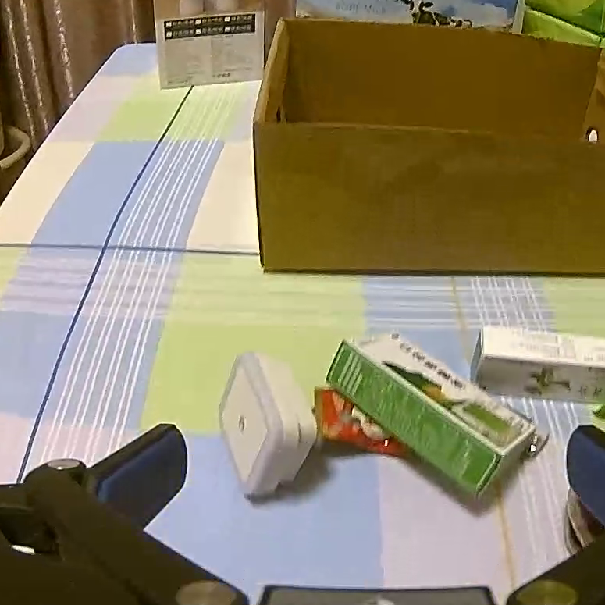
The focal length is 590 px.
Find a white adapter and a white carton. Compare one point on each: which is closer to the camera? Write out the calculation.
White adapter: pixel (264, 425), depth ≈ 28.0 cm
White carton: pixel (564, 366), depth ≈ 35.5 cm
Compare the depths: 28.0 < 35.5
Closer to the camera: white adapter
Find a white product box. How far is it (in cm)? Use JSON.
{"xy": [209, 2], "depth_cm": 59.0}
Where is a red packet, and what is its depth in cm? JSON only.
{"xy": [350, 421], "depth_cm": 32.8}
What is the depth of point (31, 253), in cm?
43.3
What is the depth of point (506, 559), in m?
0.291
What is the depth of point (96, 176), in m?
0.516
